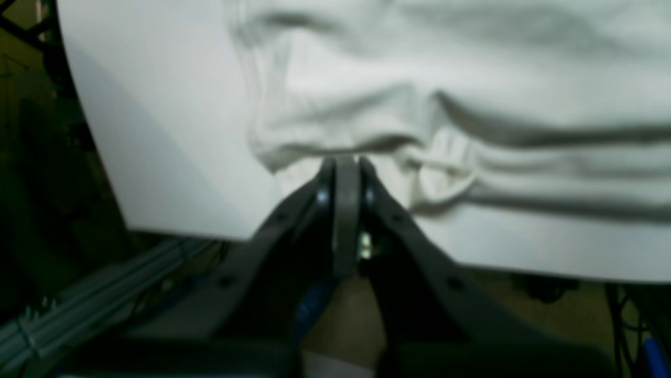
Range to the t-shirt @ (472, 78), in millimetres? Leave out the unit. 149
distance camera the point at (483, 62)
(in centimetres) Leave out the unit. 14.4
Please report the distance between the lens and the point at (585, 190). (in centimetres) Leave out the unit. 14.4
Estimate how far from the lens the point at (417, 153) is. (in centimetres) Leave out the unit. 17.0
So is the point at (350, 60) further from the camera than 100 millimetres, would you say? yes
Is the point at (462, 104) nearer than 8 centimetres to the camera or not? no
